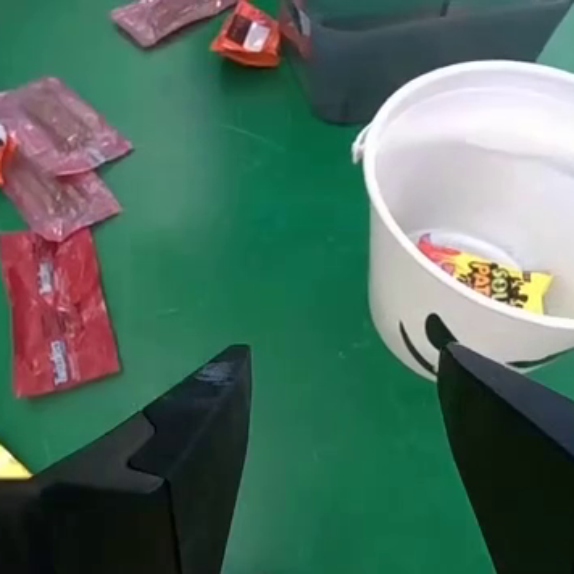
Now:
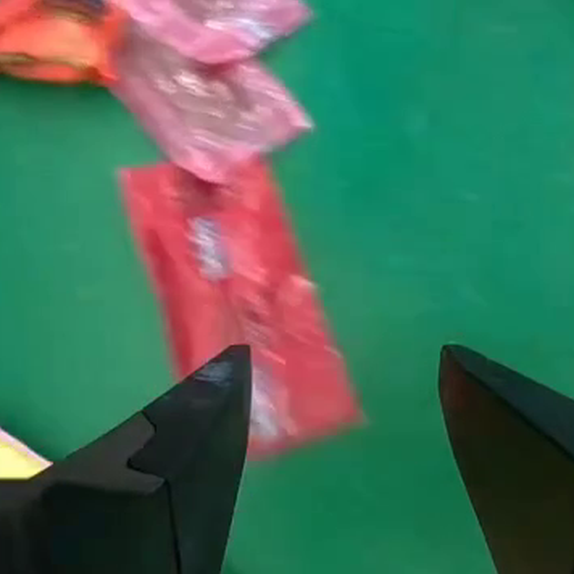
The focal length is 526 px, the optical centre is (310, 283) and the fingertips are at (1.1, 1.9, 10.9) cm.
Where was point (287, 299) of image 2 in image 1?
[87, 308]
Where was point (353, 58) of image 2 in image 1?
[155, 173]
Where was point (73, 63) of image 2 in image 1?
out of view
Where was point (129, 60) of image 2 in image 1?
[15, 172]
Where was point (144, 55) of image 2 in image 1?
[25, 170]
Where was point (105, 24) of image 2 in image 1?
[0, 152]
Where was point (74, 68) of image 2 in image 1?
out of view
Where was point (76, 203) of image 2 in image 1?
out of view
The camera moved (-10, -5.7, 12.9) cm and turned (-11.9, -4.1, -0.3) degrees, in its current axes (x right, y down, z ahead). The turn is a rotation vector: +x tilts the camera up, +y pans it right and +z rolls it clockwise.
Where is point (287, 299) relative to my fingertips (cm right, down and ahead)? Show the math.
Same point in image 1: (87, 308)
Lens distortion: small
Corrected for the turn = (87, 308) rotated by (11.9, 4.1, 0.3) degrees = (128, 198)
Shift in x = 128 - 287 = -159 px
Pixels from centre = 128 - 310 = -182 px
Depth = (focal length * move right - pixels from centre * move ahead) / shift = (526 * (-10) - (-182) * 12.9) / (-159) = (-5260 - (-2347.8)) / (-159) = -2912.2 / (-159) = 18.3 cm
Right of the camera = (x - centre x) * depth / focal length = (287 - 310) * 18.3 / 526 = -0.8 cm
Down from the camera = (y - centre y) * depth / focal length = (299 - 283) * 18.3 / 526 = 0.6 cm
Offset = (right, down, depth) - fingertips = (-0.8, 0.6, 18.3) - (1.1, 1.9, 10.9) = (-1.9, -1.3, 7.4) cm
Would the fingertips close on that exact spot? no
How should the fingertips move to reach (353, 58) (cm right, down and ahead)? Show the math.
Same point in image 1: (155, 173)
Lens distortion: small
Corrected for the turn = (155, 173) rotated by (11.9, 4.1, 0.3) degrees = (187, 55)
Shift in x = 187 - 353 = -166 px
Pixels from centre = 187 - 310 = -123 px
Depth = (focal length * move right - pixels from centre * move ahead) / shift = (526 * (-10) - (-123) * 12.9) / (-166) = (-5260 - (-1586.7)) / (-166) = -3673.3 / (-166) = 22.1 cm
Right of the camera = (x - centre x) * depth / focal length = (353 - 310) * 22.1 / 526 = 1.8 cm
Down from the camera = (y - centre y) * depth / focal length = (58 - 283) * 22.1 / 526 = -9.5 cm
Offset = (right, down, depth) - fingertips = (1.8, -9.5, 22.1) - (1.1, 1.9, 10.9) = (0.7, -11.4, 11.2) cm
Would the fingertips close on that exact spot? no
